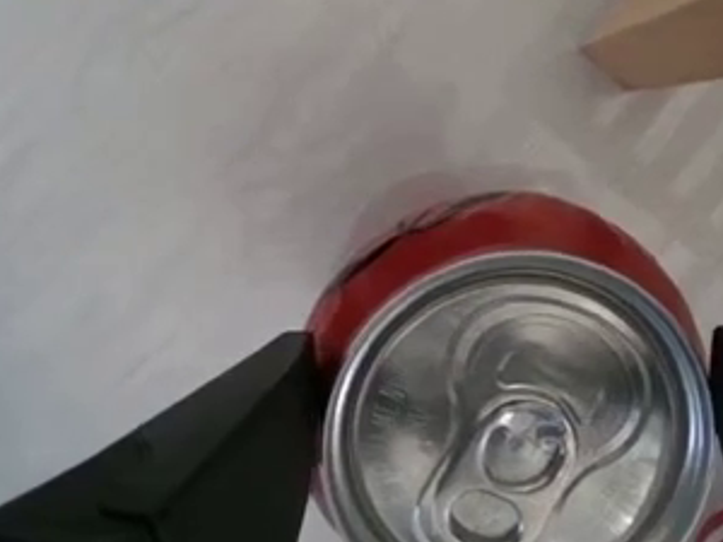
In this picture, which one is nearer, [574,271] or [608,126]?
[574,271]

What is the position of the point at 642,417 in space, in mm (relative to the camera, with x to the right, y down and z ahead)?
(37, 19, 101)

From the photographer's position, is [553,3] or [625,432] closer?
[625,432]

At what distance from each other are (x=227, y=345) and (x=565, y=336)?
0.477ft

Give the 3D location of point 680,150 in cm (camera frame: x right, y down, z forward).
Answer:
(9.3, -3.5, 21.7)

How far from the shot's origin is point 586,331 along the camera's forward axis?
9.9cm

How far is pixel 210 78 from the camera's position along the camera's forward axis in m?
0.219

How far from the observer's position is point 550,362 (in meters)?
0.100

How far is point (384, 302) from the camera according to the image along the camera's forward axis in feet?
0.332

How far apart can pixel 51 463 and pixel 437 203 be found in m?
0.133

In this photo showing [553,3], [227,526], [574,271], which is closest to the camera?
[227,526]

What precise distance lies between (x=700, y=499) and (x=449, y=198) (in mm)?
131

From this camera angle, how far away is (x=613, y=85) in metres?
0.215

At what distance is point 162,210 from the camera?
0.736 ft

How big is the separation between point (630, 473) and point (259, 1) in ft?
0.538

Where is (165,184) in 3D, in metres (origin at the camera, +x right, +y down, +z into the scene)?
(-0.054, -0.024, 0.223)

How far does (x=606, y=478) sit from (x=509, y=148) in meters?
0.132

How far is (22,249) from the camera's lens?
22.7cm

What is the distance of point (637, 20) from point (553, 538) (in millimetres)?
118

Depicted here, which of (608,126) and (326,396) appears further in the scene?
(608,126)

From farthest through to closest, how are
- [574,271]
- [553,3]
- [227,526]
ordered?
[553,3] → [574,271] → [227,526]

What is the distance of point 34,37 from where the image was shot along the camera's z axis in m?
0.219

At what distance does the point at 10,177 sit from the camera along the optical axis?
8.83 inches
